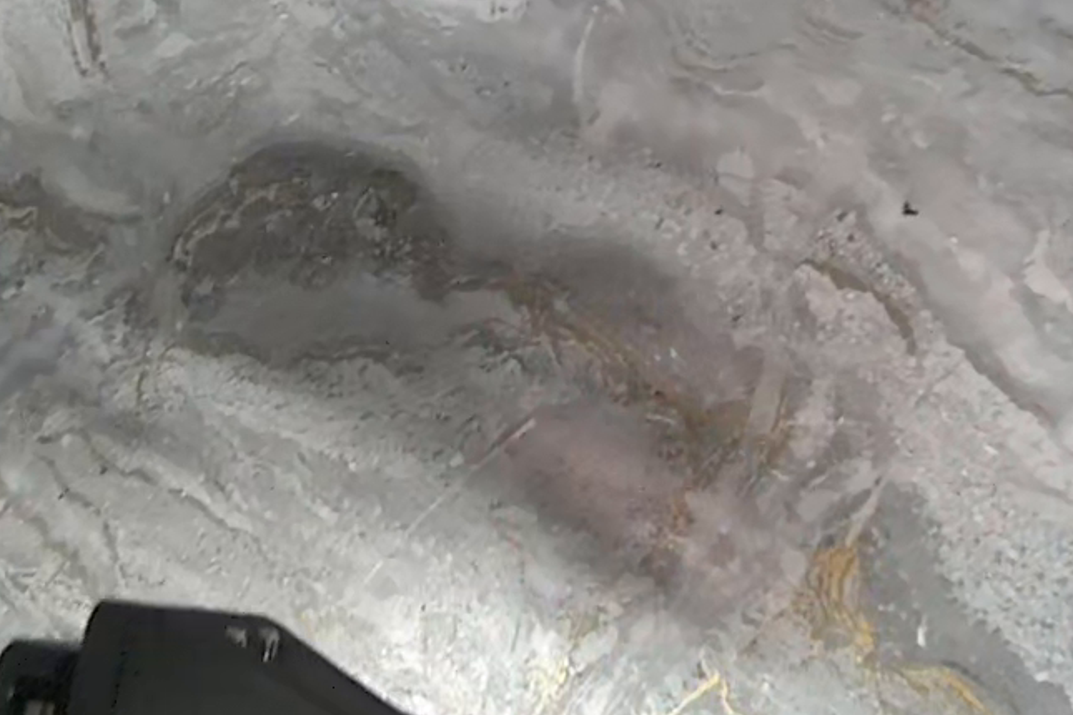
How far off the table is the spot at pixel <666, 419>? Its height is 0.0 cm.
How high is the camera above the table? The camera is at 35.8 cm.
